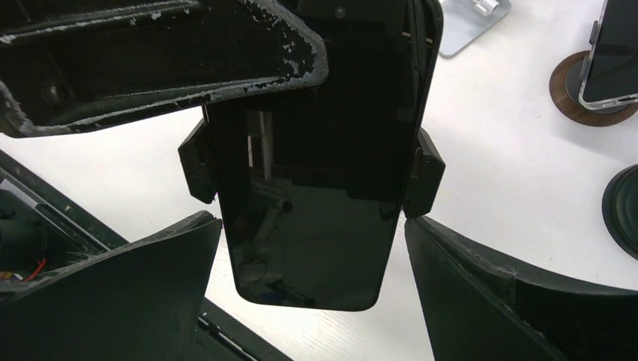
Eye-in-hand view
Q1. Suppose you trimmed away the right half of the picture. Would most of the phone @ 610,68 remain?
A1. no

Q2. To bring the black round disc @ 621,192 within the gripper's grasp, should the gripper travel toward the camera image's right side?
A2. yes

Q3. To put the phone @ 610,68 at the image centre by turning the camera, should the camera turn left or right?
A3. right

